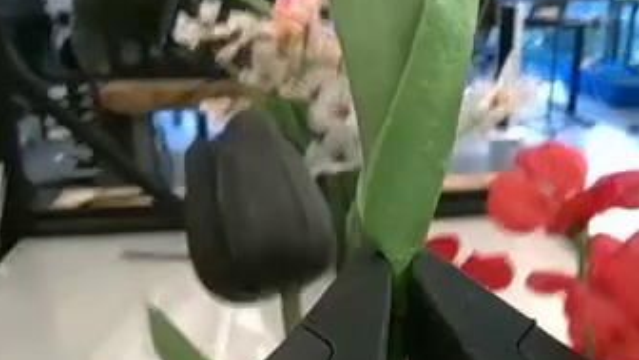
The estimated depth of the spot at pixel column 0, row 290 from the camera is 71.9cm.
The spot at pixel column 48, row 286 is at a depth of 72.4cm.
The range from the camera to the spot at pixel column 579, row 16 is 445.8cm.
